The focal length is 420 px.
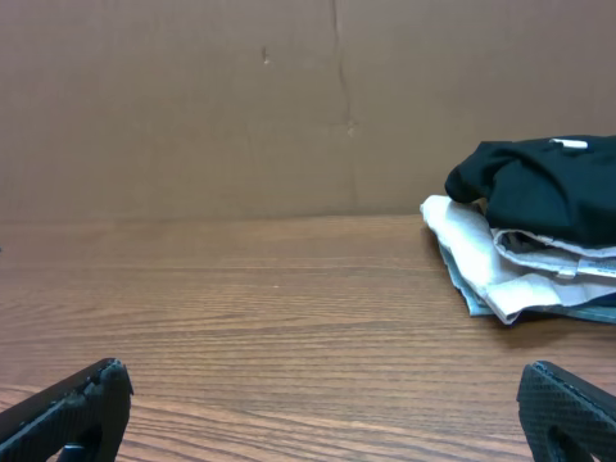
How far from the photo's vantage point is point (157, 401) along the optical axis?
352 mm

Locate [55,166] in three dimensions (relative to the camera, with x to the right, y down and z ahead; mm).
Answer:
(-436, -113, 733)

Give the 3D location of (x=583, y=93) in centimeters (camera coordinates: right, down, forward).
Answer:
(34.1, -17.1, 49.8)

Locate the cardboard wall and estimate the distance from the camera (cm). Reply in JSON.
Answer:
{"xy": [173, 104], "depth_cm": 62.2}

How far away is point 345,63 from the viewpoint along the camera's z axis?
542 mm

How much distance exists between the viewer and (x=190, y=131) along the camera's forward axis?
63.8 cm

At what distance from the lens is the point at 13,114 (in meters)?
0.70

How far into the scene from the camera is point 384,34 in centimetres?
51.6

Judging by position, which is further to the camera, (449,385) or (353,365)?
(353,365)

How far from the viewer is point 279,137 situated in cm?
61.2

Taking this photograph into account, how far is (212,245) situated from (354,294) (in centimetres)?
25.3

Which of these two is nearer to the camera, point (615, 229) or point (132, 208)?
point (615, 229)

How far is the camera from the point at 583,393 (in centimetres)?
7.2

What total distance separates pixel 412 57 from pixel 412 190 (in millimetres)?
185

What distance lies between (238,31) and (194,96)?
4.54 inches

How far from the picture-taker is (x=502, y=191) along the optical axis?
33.5cm

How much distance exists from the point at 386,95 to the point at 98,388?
1.752ft

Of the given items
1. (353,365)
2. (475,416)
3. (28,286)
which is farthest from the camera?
(28,286)
